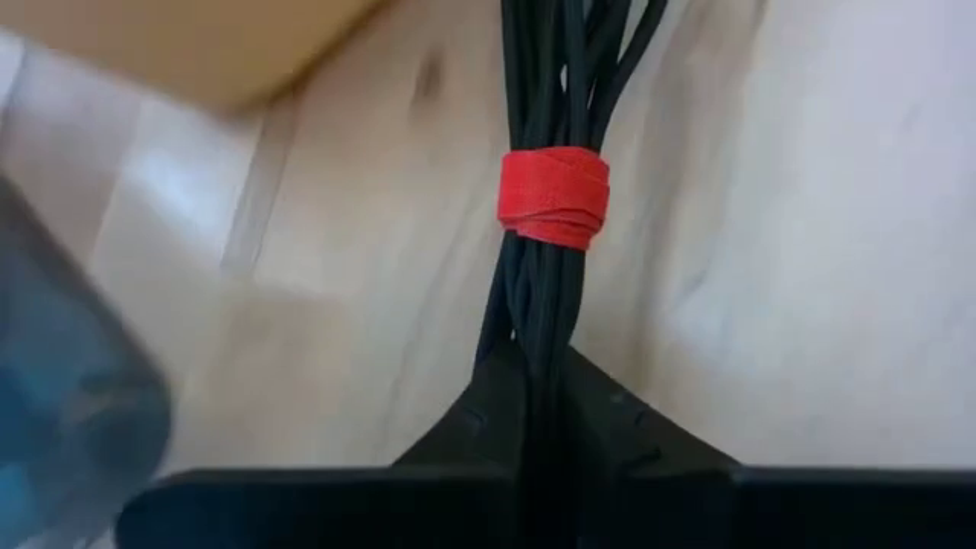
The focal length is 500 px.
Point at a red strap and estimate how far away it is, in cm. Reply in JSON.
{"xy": [554, 195], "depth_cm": 8.9}
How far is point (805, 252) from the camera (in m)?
0.112
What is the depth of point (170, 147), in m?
0.148
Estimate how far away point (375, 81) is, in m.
0.138
